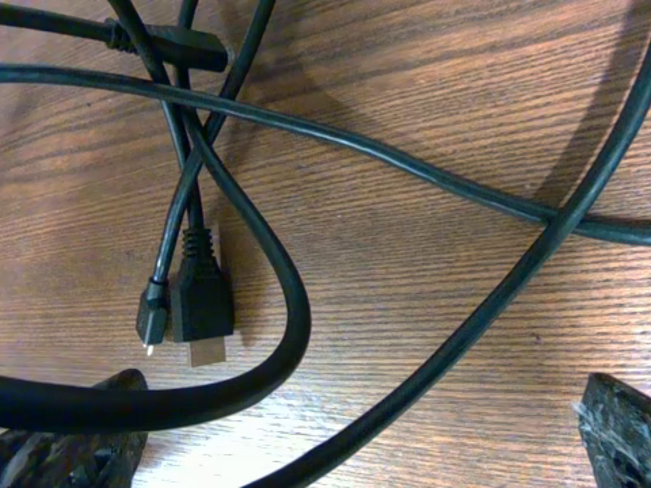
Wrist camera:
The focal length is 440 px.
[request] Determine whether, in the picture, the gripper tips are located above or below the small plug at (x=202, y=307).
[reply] Below
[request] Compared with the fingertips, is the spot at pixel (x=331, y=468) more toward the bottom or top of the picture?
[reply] Bottom
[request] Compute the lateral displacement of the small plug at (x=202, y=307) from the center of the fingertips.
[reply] Left 6.2 cm
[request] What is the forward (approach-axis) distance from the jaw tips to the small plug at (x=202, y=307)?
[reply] 6.8 cm
